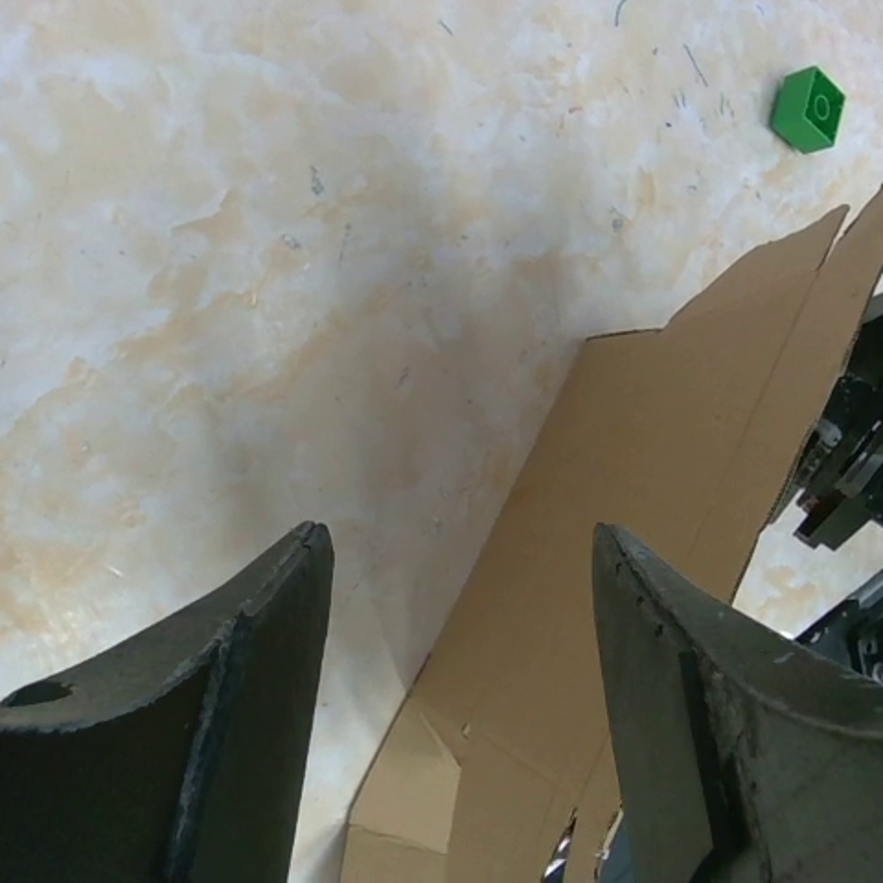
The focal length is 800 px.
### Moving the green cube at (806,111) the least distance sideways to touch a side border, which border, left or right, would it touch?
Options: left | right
right

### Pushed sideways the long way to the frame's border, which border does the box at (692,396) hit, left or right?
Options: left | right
left

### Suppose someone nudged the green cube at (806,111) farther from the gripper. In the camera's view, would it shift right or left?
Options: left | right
right

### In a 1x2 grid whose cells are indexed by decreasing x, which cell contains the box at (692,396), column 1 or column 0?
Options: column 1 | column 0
column 0

